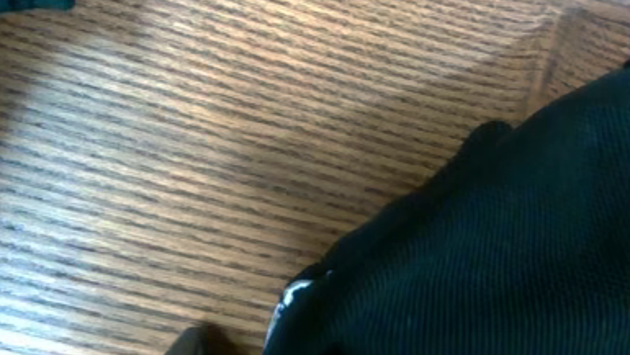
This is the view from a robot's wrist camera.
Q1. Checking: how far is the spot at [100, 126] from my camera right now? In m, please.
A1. That's 0.09 m.

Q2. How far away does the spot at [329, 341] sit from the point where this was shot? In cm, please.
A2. The depth is 9 cm.

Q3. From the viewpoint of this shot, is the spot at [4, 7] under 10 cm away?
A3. yep

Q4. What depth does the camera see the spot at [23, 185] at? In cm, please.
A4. Approximately 9 cm.

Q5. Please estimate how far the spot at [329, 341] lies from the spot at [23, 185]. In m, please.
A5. ~0.06 m

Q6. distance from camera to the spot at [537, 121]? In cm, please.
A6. That's 11 cm.

